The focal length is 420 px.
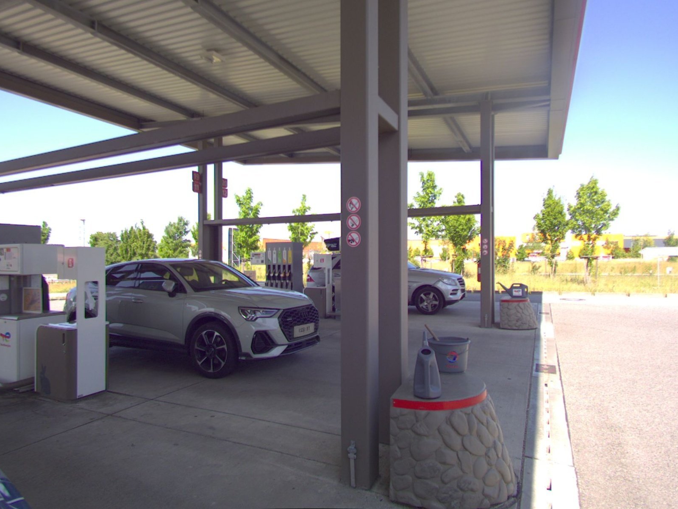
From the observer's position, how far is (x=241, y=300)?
528 cm

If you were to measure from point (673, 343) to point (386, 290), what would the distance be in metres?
6.17

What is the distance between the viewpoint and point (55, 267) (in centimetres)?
506

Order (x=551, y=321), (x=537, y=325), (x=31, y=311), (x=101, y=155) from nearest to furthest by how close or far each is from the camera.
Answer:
(x=101, y=155) < (x=31, y=311) < (x=537, y=325) < (x=551, y=321)

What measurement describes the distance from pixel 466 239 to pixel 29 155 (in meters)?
25.4

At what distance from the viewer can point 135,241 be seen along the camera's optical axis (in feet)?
133

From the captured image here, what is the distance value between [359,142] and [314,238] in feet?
106

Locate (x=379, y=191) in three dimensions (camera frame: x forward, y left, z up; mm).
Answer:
(2690, -251, 383)

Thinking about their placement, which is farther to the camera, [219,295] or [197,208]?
[197,208]

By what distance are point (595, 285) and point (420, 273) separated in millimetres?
14312

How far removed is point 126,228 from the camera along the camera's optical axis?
132 ft

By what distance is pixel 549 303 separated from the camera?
13719 millimetres

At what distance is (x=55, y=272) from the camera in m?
5.06

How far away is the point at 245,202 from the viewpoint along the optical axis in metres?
29.8

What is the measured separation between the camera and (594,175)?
2156 centimetres

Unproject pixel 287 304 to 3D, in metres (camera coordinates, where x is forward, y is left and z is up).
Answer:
(5.49, 0.68, -0.64)

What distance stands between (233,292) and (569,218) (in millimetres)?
26319

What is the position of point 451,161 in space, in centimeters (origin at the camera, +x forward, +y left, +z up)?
(1515, -393, 319)

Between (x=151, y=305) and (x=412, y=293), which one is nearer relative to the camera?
(x=151, y=305)

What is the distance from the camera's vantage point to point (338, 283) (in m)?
12.3

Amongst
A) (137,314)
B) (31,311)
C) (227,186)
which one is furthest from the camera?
(227,186)

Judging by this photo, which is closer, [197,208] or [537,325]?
[537,325]

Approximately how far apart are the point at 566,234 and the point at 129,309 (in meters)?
27.2
